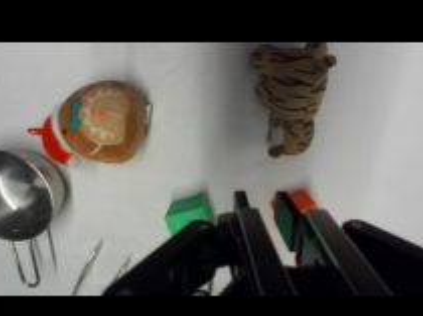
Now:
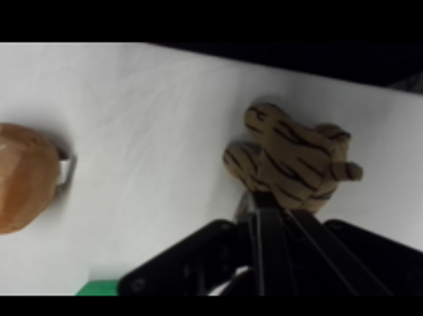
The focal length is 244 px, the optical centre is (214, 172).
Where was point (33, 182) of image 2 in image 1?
[138, 118]
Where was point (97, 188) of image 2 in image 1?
[171, 126]
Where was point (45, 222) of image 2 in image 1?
[132, 160]
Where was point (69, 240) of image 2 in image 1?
[153, 171]
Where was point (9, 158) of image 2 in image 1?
[123, 101]
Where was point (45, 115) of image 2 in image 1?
[124, 75]
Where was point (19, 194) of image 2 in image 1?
[133, 127]
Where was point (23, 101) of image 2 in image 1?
[105, 66]
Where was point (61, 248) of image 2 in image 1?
[147, 179]
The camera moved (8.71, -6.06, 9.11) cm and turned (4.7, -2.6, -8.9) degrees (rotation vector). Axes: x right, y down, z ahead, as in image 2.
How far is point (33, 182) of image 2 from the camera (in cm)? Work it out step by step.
Same point in image 1: (138, 118)
Lens distortion: small
Corrected for the turn = (138, 118) rotated by (-4.7, 2.6, 8.9) degrees = (159, 129)
Disparity in x = 159 - 33 = 126 px
Pixels from centre = 159 - 214 = -55 px
Depth = (focal length × move right - pixels from centre × move ahead) / disparity = (244 × 8.71 - (-55) × 9.11) / 126 = (2125.24 - (-501.05)) / 126 = 2626.29 / 126 = 20.8 cm
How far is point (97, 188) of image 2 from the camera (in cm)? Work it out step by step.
Same point in image 1: (171, 126)
Lens distortion: small
Corrected for the turn = (171, 126) rotated by (-4.7, 2.6, 8.9) degrees = (189, 142)
Disparity in x = 189 - 97 = 92 px
Pixels from centre = 189 - 214 = -25 px
Depth = (focal length × move right - pixels from centre × move ahead) / disparity = (244 × 8.71 - (-25) × 9.11) / 92 = (2125.24 - (-227.75)) / 92 = 2352.99 / 92 = 25.6 cm
